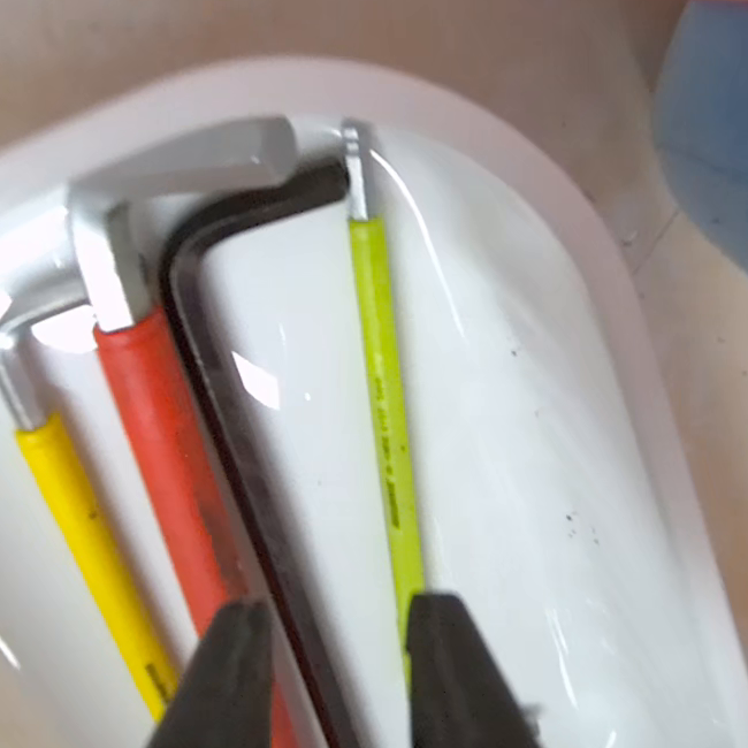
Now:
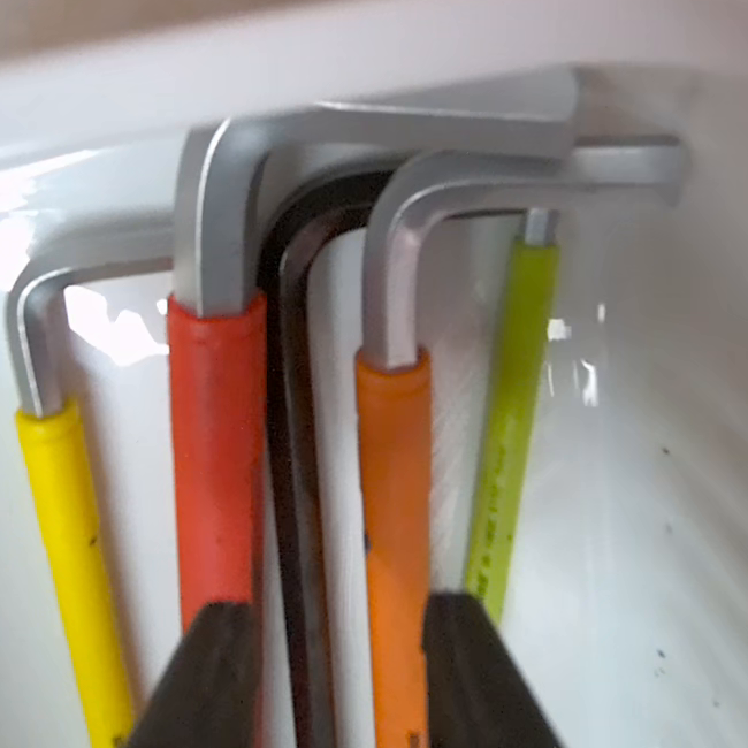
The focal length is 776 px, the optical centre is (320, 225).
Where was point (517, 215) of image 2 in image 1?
[340, 201]
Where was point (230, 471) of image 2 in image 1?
[164, 436]
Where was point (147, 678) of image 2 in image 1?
[163, 615]
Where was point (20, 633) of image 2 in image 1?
[59, 598]
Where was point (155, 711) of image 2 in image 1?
on the gripper
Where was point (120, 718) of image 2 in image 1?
[148, 651]
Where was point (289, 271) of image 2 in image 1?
[179, 283]
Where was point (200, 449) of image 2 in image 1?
[137, 424]
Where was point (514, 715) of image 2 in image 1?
on the gripper
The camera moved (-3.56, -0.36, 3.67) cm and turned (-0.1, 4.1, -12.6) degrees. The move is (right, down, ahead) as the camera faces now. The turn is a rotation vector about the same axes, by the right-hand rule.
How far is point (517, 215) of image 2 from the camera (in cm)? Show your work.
Same point in image 1: (340, 201)
Lens distortion: small
With the camera's turn undone = (340, 201) rotated by (0.1, -4.1, 12.6) degrees = (290, 199)
Disparity in x = 290 − 517 = -227 px
Pixels from centre = 290 − 320 = -30 px
Depth = (focal length × move right − pixels from centre × move ahead) / disparity = (776 × (-3.56) − (-30) × 3.67) / (-227) = (-2762.56 − (-110.1)) / (-227) = -2652.46 / (-227) = 11.7 cm
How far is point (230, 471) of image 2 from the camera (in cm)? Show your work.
Same point in image 1: (164, 436)
Lens distortion: small, but non-square pixels can throw off triangulation
Estimated depth ≈ 11.1 cm
